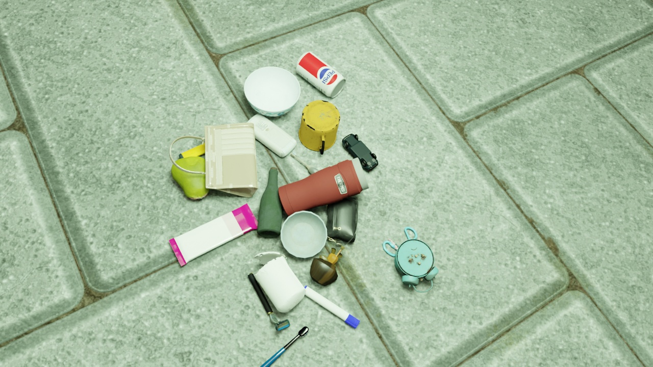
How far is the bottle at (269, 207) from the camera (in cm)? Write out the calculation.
Edge pixels: (271, 167), (269, 237)
True size parallel to the image plane ≈ 16.7 cm
Size in the image = √((271 - 269)² + (237 - 167)²) = 70 px
Focal length ≈ 470 px
Distance = focal length · true size / size in the image = 470 · 16.7 / 70 = 112.1 cm
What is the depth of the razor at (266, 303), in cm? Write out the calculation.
Edge pixels: (247, 276), (287, 328)
True size parallel to the image plane ≈ 14.2 cm
Size in the image = √((287 - 247)² + (328 - 276)²) = 66 px
Distance = focal length · true size / size in the image = 470 · 14.2 / 66 = 101.1 cm
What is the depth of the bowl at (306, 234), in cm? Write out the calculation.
Edge pixels: (303, 210), (303, 258)
True size parallel to the image plane ≈ 11.1 cm
Size in the image = 258 - 210 = 48 px
Distance = focal length · true size / size in the image = 470 · 11.1 / 48 = 108.7 cm
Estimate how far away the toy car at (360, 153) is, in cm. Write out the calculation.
Edge pixels: (345, 136), (374, 168)
True size parallel to the image plane ≈ 11.1 cm
Size in the image = √((374 - 345)² + (168 - 136)²) = 43 px
Distance = focal length · true size / size in the image = 470 · 11.1 / 43 = 121.3 cm
